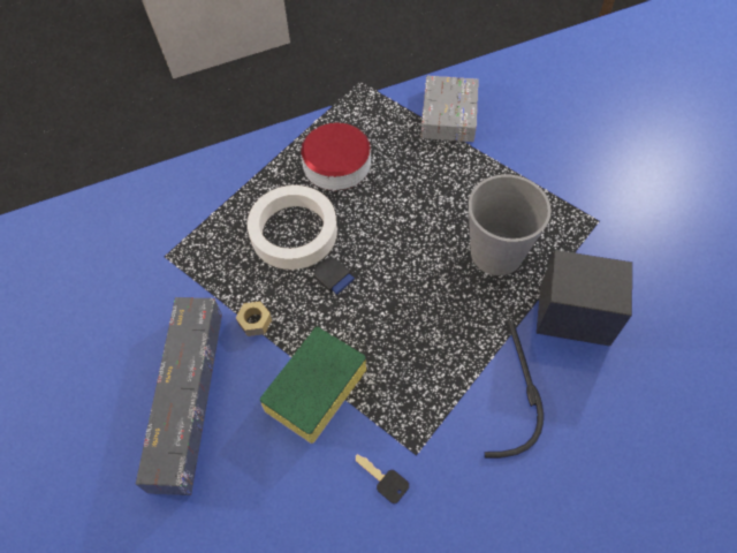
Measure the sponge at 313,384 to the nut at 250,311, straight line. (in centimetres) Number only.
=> 12.5
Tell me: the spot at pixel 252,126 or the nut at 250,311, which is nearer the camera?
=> nut at 250,311
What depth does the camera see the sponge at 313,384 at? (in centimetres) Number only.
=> 68.2
